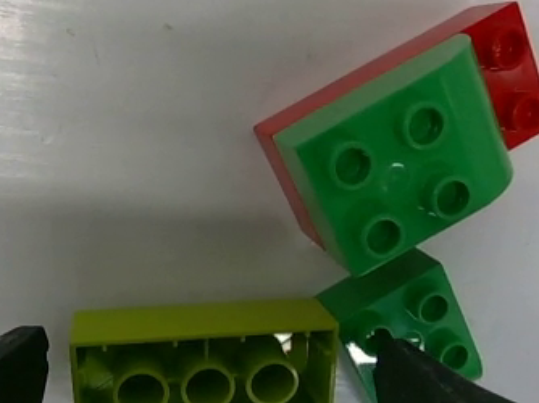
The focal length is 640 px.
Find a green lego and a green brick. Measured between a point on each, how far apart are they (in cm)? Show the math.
Green lego: at (405, 299), depth ~ 15.7 cm
Green brick: at (212, 374), depth ~ 15.7 cm
Difference in the image plane ~ 5.2 cm
Depth difference = 15.7 - 15.7 = 0.0 cm
Total distance = sqrt(difference in the image plane**2 + depth difference**2) = sqrt(5.2**2 + 0.0**2) = 5.2 cm
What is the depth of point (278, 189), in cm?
16.2
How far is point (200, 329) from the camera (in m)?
0.149
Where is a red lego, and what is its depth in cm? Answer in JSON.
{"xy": [496, 28], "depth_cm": 14.0}
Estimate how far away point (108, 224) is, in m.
0.156
